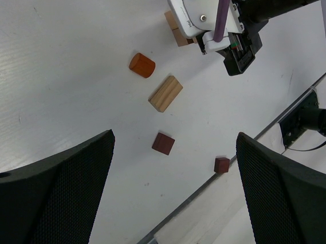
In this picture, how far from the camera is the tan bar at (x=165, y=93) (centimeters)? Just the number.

37.5

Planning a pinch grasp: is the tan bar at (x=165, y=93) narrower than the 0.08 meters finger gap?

Yes.

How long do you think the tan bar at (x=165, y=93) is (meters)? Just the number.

0.062

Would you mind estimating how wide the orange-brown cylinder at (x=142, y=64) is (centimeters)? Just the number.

3.9

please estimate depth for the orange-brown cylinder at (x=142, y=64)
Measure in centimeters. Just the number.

33.4

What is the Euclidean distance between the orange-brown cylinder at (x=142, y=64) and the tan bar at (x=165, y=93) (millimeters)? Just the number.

65

